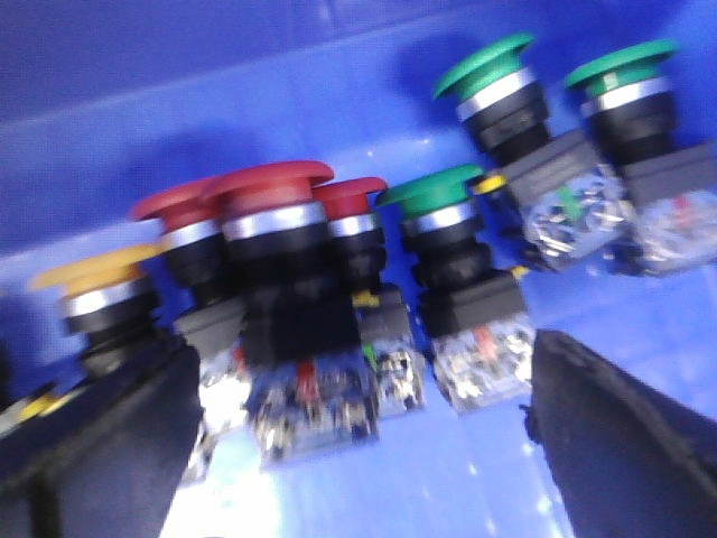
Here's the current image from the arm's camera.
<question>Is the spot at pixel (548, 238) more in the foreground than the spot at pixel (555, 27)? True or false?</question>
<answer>True</answer>
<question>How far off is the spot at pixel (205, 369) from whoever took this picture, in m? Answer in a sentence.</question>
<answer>The depth of the spot at pixel (205, 369) is 0.172 meters.</answer>
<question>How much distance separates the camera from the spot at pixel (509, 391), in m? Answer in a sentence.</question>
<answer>In this image, the depth of the spot at pixel (509, 391) is roughly 0.183 meters.</answer>
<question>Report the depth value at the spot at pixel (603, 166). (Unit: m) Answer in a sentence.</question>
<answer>The distance from the camera to the spot at pixel (603, 166) is 0.191 meters.</answer>
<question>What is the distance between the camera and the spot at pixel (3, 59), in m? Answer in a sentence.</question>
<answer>The camera is separated from the spot at pixel (3, 59) by 0.196 meters.</answer>
